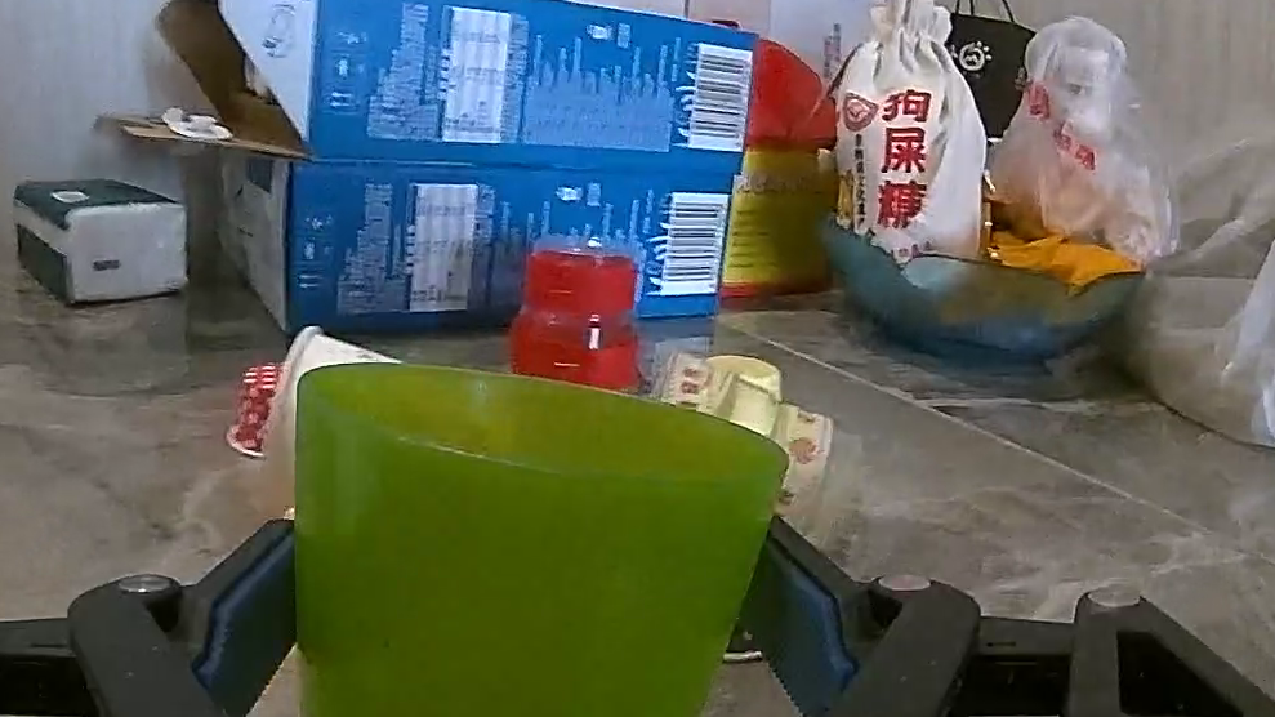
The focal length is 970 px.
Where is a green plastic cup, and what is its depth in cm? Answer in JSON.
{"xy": [521, 589], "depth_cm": 10.5}
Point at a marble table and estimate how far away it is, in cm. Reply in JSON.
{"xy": [1101, 525], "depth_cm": 35.6}
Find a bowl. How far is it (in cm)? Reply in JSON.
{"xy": [985, 293], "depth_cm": 52.8}
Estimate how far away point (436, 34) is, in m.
0.506
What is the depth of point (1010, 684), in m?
0.089
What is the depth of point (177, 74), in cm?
68.5
